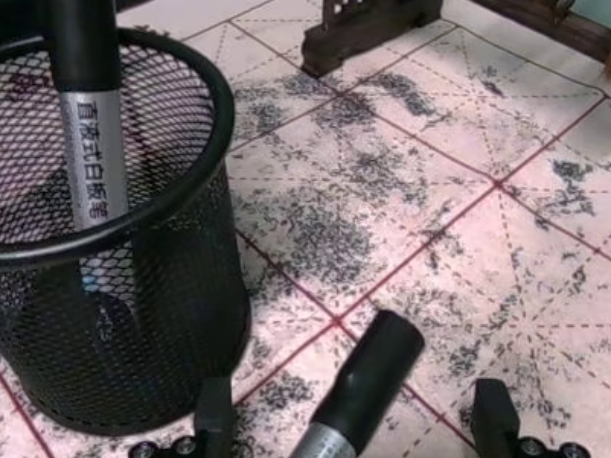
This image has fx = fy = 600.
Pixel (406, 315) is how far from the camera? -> 22.6 centimeters
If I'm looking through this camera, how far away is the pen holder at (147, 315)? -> 15.9 centimeters
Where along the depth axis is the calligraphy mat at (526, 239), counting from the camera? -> 24.9 centimeters
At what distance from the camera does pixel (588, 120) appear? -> 30.0 centimeters
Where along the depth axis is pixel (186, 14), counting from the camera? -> 37.2 centimeters
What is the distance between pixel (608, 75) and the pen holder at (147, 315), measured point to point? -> 19.0 centimeters
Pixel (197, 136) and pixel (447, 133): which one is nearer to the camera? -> pixel (197, 136)
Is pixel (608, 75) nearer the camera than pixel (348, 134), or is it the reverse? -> pixel (608, 75)
